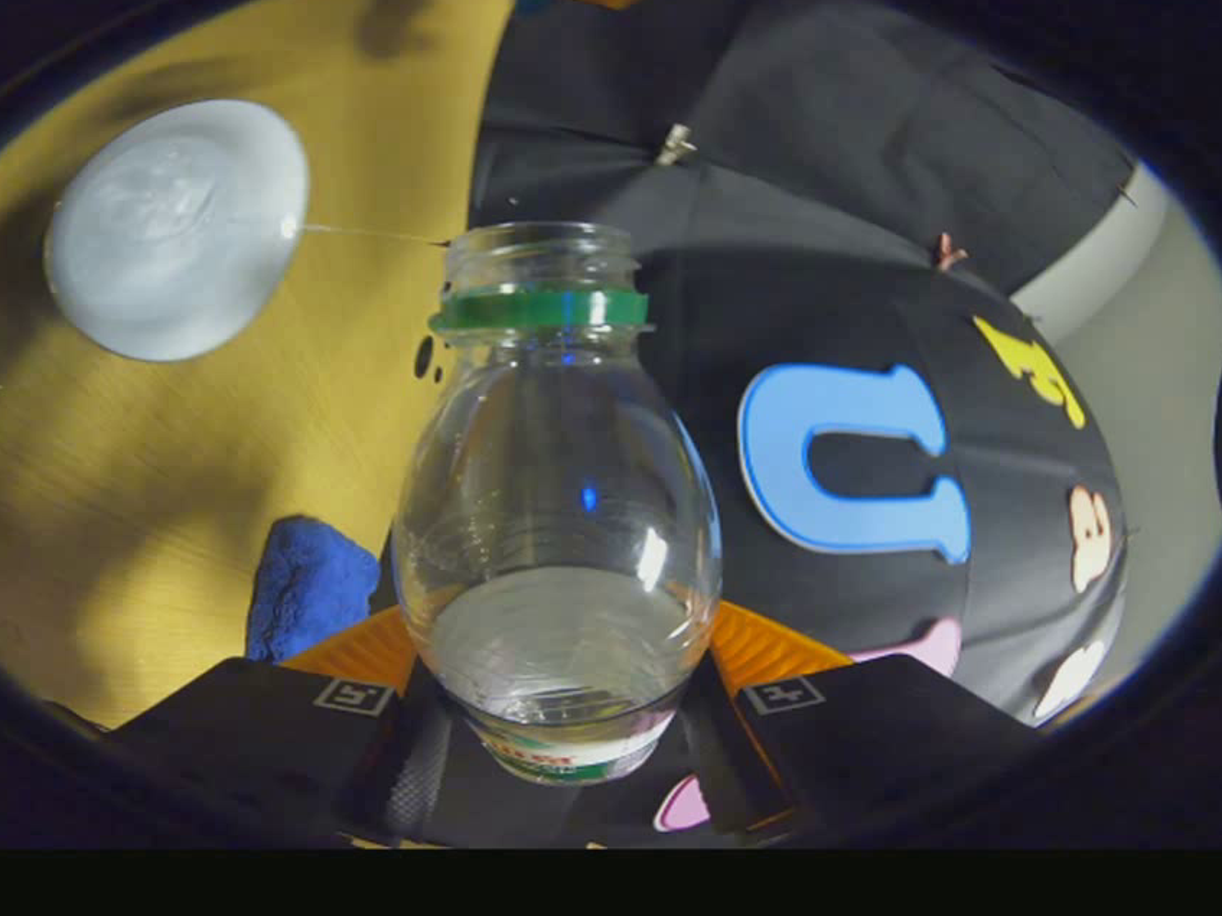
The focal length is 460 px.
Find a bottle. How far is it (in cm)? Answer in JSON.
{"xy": [557, 533], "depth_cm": 7.4}
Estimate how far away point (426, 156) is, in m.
0.290
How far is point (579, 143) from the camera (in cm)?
50.5
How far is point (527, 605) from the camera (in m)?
0.074
